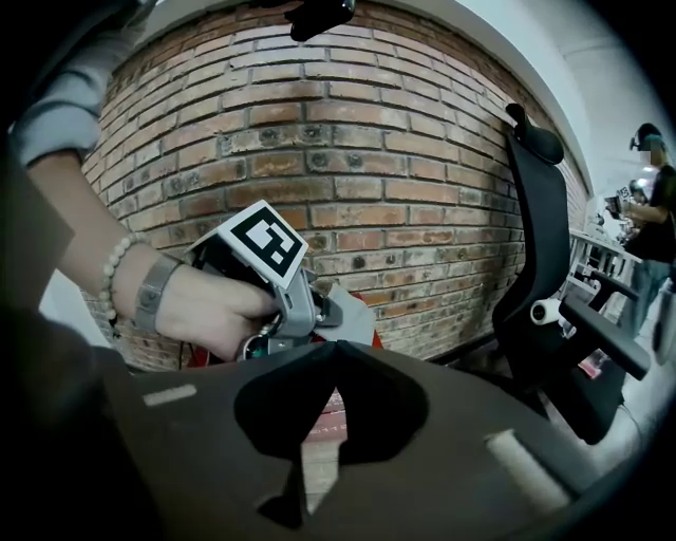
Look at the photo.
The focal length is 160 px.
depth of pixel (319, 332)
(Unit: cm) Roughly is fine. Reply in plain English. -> The depth is 19 centimetres.
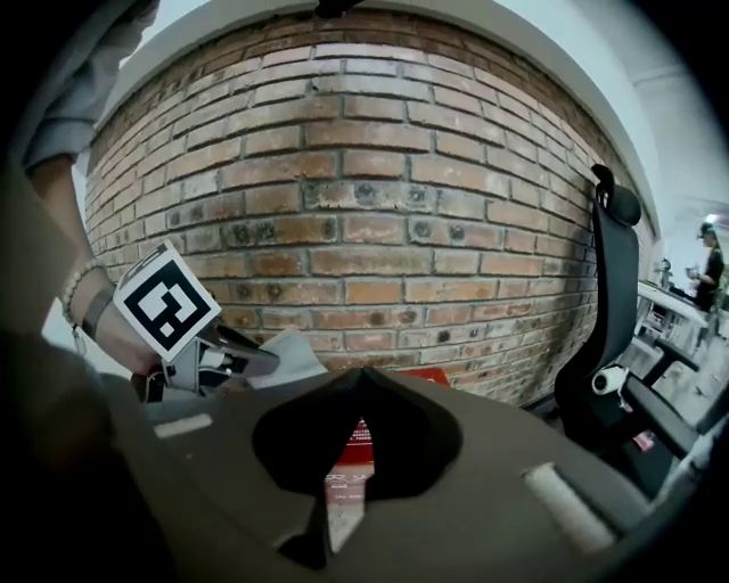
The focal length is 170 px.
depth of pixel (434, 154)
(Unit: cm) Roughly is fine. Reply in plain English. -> The depth is 27 centimetres.
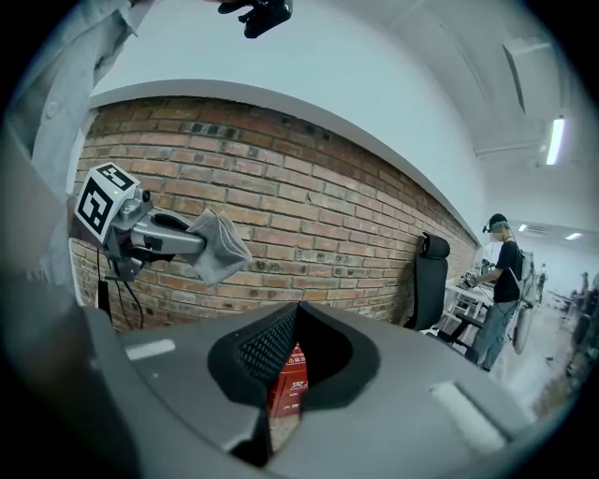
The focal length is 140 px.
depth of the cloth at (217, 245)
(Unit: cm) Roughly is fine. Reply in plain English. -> The depth is 19 centimetres.
